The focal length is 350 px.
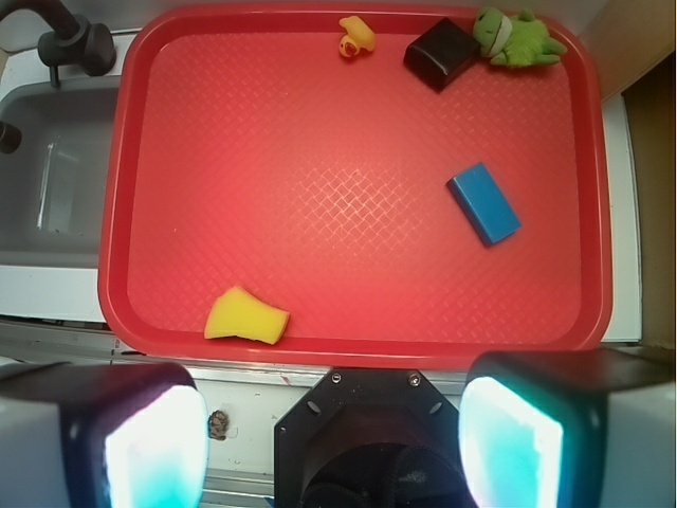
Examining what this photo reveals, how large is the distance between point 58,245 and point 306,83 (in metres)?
0.270

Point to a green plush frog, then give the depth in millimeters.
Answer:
[515,39], 270 millimeters

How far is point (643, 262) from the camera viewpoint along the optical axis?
0.912ft

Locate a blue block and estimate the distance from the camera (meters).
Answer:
(486,204), 0.273 meters

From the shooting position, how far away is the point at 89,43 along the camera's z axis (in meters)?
0.294

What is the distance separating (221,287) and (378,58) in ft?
0.793

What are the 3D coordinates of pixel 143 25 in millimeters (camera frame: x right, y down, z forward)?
(-175, -228, 321)

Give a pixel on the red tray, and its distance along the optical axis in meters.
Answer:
(318, 333), 0.283 meters

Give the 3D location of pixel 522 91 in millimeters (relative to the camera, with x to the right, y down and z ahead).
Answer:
(176, -147, 293)

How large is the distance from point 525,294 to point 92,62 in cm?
43.9

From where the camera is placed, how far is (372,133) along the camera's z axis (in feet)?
0.971

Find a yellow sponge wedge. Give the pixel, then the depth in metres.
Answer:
(245,315), 0.265 metres

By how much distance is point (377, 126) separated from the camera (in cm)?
29.6

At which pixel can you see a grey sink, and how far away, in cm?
[48,180], 31.5 cm

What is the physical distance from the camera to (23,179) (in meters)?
0.317

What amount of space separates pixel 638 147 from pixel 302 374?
1.165ft

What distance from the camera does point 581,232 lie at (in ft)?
0.917

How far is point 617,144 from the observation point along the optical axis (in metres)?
0.288

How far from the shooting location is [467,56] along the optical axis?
27.6 cm

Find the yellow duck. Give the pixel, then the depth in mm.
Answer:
[357, 36], 284 mm
